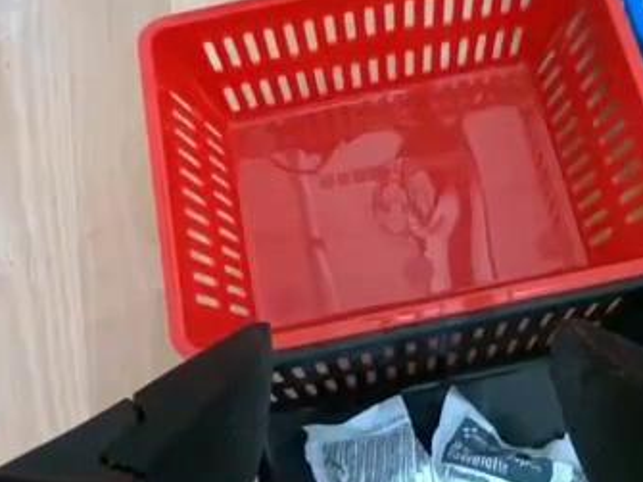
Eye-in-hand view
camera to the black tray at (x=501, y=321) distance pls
It's roughly 17.4 centimetres from the lens.
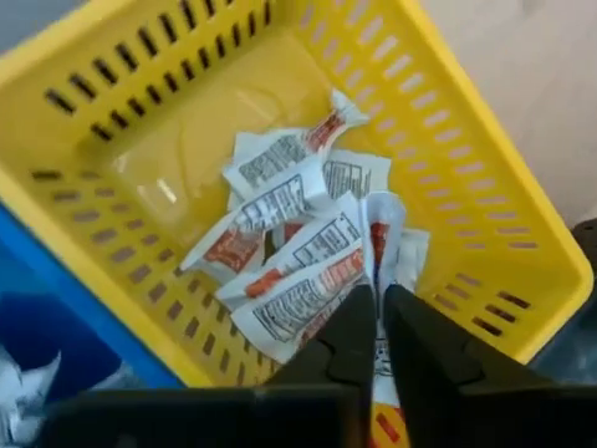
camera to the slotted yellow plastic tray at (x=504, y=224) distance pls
It's roughly 13.6 centimetres from the lens.
